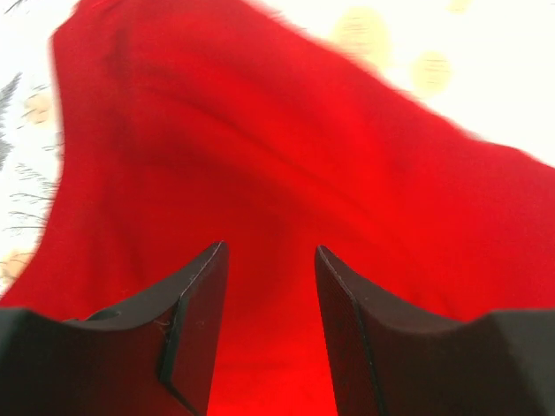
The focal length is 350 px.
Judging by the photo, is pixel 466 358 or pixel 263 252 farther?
pixel 263 252

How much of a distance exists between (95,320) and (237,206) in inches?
4.43

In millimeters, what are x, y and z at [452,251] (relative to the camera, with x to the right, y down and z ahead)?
(98, 24, 193)

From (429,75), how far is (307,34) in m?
0.066

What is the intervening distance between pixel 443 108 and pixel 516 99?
1.63 inches

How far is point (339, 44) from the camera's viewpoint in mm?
171

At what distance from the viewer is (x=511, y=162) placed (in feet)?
0.618

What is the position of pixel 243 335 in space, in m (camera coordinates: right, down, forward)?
(-0.018, 0.069, 0.187)

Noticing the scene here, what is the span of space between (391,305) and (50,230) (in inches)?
6.58

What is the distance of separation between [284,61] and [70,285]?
6.13 inches

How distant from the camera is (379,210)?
0.184 meters

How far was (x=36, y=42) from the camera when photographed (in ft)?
0.518

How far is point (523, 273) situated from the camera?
0.641 feet

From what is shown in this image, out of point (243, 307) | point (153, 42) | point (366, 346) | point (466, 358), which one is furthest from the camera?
point (243, 307)

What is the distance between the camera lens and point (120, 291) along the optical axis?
0.177m

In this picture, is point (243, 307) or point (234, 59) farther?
point (243, 307)

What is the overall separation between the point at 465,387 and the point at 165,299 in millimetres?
67

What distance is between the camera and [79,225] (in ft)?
0.561

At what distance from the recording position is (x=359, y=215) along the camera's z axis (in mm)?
183

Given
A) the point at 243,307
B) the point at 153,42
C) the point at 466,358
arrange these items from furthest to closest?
the point at 243,307 → the point at 153,42 → the point at 466,358

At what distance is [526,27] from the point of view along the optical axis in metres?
0.180

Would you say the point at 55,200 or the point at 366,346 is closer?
the point at 366,346

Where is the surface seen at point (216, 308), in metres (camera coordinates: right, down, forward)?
(-0.022, 0.036, 0.123)
